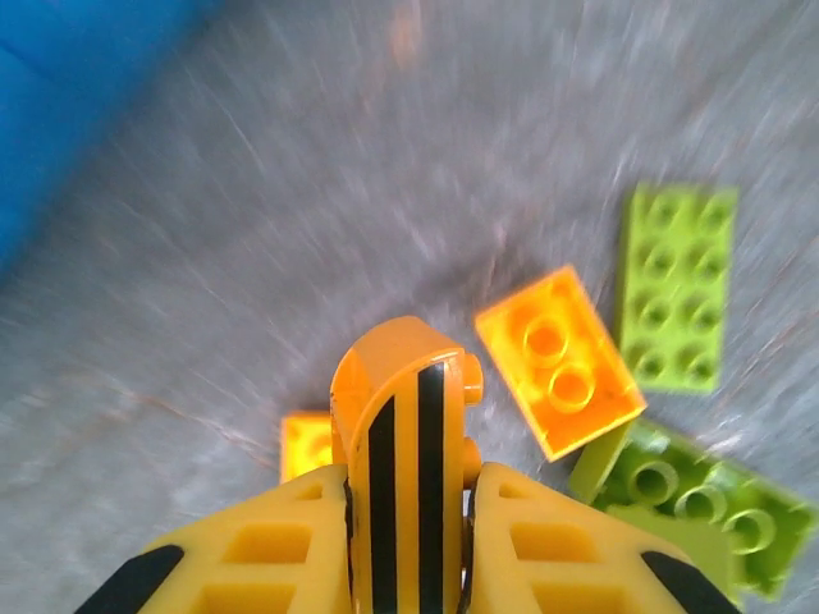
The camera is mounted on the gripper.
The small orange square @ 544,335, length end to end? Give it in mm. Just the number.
49
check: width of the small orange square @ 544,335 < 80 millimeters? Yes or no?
yes
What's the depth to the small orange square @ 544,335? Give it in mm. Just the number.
150
